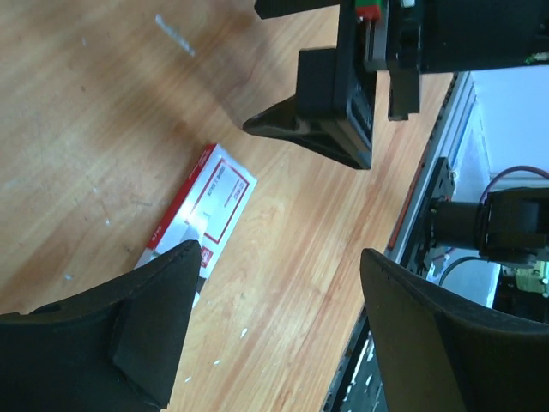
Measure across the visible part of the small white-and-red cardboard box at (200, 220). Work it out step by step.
Real span ≈ 3.9 cm
Endpoints: (171, 205), (229, 236)
Span in the image = √((229 − 171)² + (236 − 205)²) = 66 px
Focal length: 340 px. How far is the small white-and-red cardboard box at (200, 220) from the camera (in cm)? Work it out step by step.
Distance from the camera = focal length × real span ÷ span in the image = 340 × 3.9 ÷ 66 = 20.1 cm
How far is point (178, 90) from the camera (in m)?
0.183
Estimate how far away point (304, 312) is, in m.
0.278
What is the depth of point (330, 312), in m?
0.307
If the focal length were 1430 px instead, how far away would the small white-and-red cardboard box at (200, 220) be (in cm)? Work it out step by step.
Distance from the camera = focal length × real span ÷ span in the image = 1430 × 3.9 ÷ 66 = 84.5 cm
